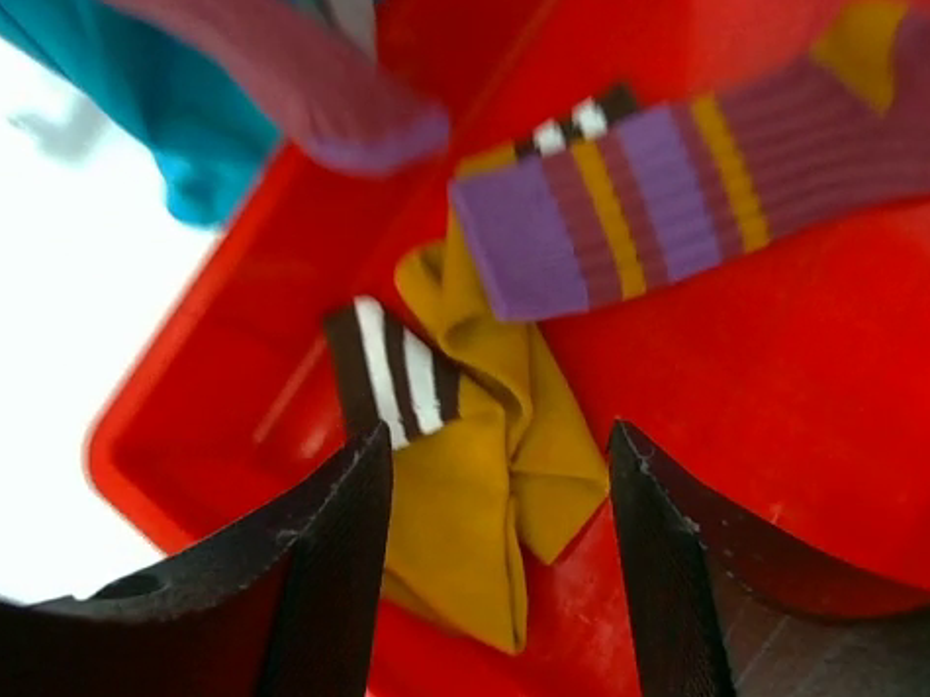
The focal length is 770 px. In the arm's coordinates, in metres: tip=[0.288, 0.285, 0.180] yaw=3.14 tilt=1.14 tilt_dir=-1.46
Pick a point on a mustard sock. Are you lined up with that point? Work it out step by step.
Mustard sock: pixel (484, 529)
Spot straight below the gripper: (603, 492)
Offset right in the image ≈ -0.043 m
Offset up in the image ≈ -0.014 m
Image right, in the arm's axes = (cos(yaw), sin(yaw)) = (cos(3.14), sin(3.14)) = (-1.000, 0.002)
Image up, in the arm's axes = (-sin(yaw), cos(yaw)) = (-0.002, -1.000)
Move = offset right × image right + offset up × image up = -0.043 × (-1.000, 0.002) + (-0.014) × (-0.002, -1.000) = (0.043, 0.014) m
New position = tip + move = (0.288, 0.285) + (0.043, 0.014) = (0.331, 0.299) m
Distance to move = √(0.043² + 0.014²) = 0.045 m
Lined up (within 0.02 m)? 0.045 ≥ 0.02, so no
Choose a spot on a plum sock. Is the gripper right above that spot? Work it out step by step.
Plum sock: pixel (237, 10)
Spot straight below the gripper: (603, 492)
Offset right in the image ≈ -0.087 m
Offset up in the image ≈ 0.136 m
Image right, in the arm's axes = (cos(yaw), sin(yaw)) = (cos(3.14), sin(3.14)) = (-1.000, 0.002)
Image up, in the arm's axes = (-sin(yaw), cos(yaw)) = (-0.002, -1.000)
Move = offset right × image right + offset up × image up = -0.087 × (-1.000, 0.002) + 0.136 × (-0.002, -1.000) = (0.087, -0.136) m
New position = tip + move = (0.288, 0.285) + (0.087, -0.136) = (0.375, 0.149) m
Distance to move = √(0.087² + (-0.136)²) = 0.161 m
Lined up (within 0.02 m)? 0.161 ≥ 0.02, so no
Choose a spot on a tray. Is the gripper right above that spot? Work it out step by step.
Tray: pixel (903, 353)
Spot straight below the gripper: (603, 492)
Offset right in the image ≈ 0.116 m
Offset up in the image ≈ 0.049 m
Image right, in the arm's axes = (cos(yaw), sin(yaw)) = (cos(3.14), sin(3.14)) = (-1.000, 0.002)
Image up, in the arm's axes = (-sin(yaw), cos(yaw)) = (-0.002, -1.000)
Move = offset right × image right + offset up × image up = 0.116 × (-1.000, 0.002) + 0.049 × (-0.002, -1.000) = (-0.116, -0.049) m
New position = tip + move = (0.288, 0.285) + (-0.116, -0.049) = (0.172, 0.236) m
Distance to move = √((-0.116)² + (-0.049)²) = 0.126 m
Lined up (within 0.02 m)? 0.126 ≥ 0.02, so no
